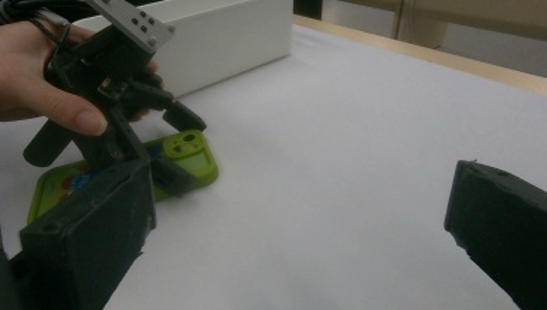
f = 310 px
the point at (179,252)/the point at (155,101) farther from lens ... the point at (155,101)
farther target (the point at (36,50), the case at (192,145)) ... the case at (192,145)
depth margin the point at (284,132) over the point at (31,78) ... 12.3 cm
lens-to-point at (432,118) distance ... 32.6 cm
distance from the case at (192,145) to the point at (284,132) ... 9.4 cm
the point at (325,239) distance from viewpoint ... 22.2 cm
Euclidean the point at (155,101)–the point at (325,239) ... 19.5 cm
